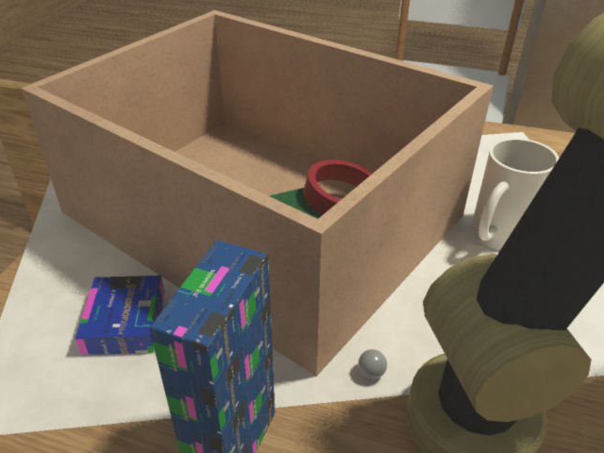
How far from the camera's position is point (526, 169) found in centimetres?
66.2

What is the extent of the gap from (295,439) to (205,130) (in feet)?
1.685

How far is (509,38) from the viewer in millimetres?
2061

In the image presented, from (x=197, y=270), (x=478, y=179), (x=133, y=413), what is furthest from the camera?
(x=478, y=179)

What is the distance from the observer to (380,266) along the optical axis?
54.6 centimetres

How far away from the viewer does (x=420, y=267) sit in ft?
2.093

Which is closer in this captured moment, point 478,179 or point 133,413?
point 133,413

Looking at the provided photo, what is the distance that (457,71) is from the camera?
2178 mm

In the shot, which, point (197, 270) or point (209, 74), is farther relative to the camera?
point (209, 74)

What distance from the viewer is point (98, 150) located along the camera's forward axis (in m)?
0.566

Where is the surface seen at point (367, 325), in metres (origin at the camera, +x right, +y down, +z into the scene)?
(0.065, 0.098, 0.573)

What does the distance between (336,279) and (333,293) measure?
1.4 centimetres

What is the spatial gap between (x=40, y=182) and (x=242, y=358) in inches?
71.62

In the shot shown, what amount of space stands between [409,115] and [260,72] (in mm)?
225

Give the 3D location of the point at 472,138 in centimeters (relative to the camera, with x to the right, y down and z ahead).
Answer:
(17.9, -9.3, 61.5)

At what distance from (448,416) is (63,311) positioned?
387 mm

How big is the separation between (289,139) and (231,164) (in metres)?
0.090

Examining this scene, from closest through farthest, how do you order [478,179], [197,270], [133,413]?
[197,270], [133,413], [478,179]

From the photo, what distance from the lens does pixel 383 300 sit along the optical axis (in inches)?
23.34

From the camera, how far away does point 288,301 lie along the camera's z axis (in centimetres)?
49.0

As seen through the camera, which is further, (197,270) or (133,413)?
(133,413)

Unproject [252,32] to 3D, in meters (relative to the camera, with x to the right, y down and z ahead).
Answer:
(-0.065, -0.255, 0.751)

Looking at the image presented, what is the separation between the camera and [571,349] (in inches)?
14.47
